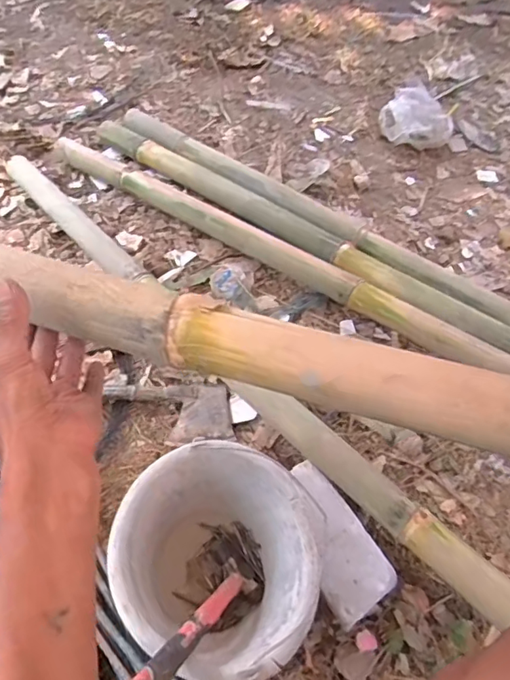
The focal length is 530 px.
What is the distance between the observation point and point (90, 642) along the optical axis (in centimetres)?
32.9

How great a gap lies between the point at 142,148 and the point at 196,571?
0.983 metres

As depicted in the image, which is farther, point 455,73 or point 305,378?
point 455,73

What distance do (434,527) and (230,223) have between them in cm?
68.8

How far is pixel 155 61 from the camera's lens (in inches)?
62.77

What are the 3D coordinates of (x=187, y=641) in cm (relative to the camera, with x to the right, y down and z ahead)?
(-7.3, 32.3, 56.4)

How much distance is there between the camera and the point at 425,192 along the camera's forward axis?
128.9 centimetres

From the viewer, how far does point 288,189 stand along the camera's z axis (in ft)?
3.852

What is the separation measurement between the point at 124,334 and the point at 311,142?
112.7 cm

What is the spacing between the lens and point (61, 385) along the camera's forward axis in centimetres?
44.1

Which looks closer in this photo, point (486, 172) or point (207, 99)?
point (486, 172)

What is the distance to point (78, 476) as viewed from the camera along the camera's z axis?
0.356m

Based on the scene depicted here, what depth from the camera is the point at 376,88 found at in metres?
1.511

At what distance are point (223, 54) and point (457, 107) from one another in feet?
2.328

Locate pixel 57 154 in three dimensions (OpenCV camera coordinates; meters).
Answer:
(-0.503, -0.473, 1.337)

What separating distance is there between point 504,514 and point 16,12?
2060 mm

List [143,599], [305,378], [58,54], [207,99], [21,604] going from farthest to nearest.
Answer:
[58,54], [207,99], [143,599], [305,378], [21,604]

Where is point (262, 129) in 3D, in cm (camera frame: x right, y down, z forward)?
(2.0, -57.1, 142.3)

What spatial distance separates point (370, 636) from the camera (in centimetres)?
69.8

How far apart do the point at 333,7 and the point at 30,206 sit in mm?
1257

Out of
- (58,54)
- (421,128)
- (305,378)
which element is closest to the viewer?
(305,378)

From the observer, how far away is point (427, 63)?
1558mm
